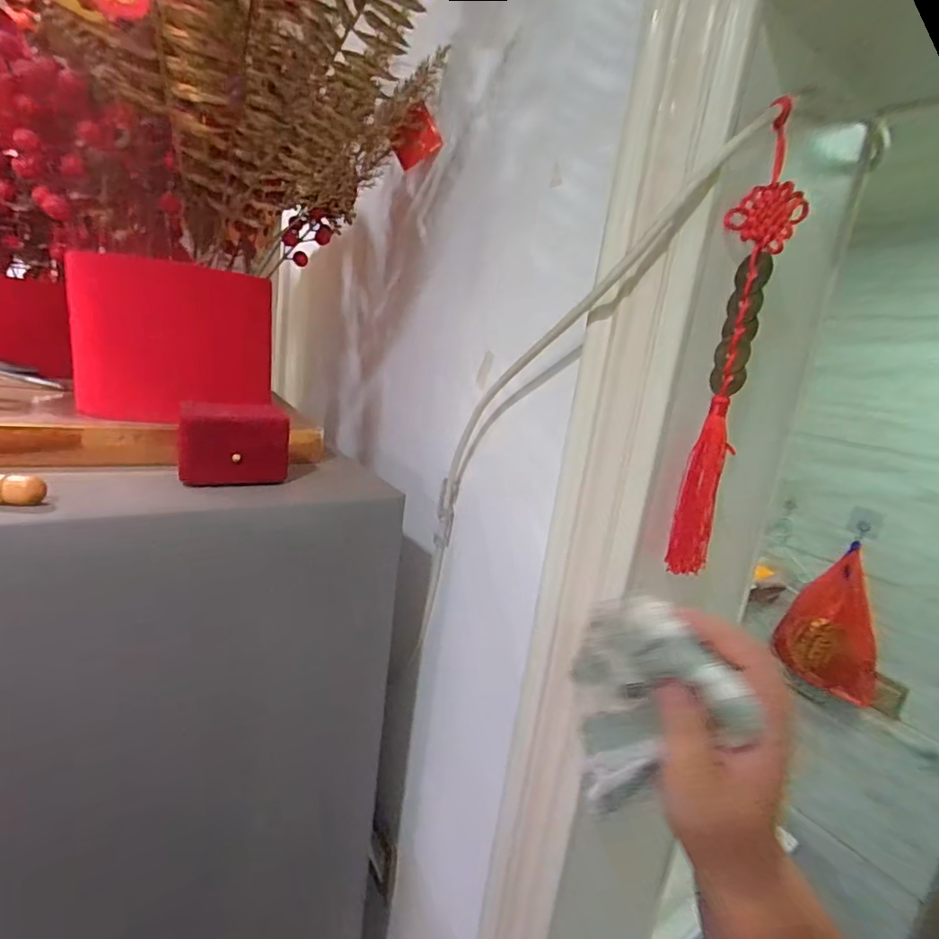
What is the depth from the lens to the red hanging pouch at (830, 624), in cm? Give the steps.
Edges: (845, 552), (869, 706)
Actual size parallel to the image plane ~ 36.0 cm
Size in the image = sqrt((869 - 845)**2 + (706 - 552)**2) = 156 px
Focal length ~ 520 px
Distance = focal length * actual size / size in the image = 520 * 36.0 / 156 = 120.0 cm
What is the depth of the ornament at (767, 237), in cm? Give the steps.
Edges: (785, 145), (666, 561)
Actual size parallel to the image plane ~ 25.2 cm
Size in the image = sqrt((785 - 666)**2 + (561 - 145)**2) = 433 px
Distance = focal length * actual size / size in the image = 520 * 25.2 / 433 = 30.3 cm
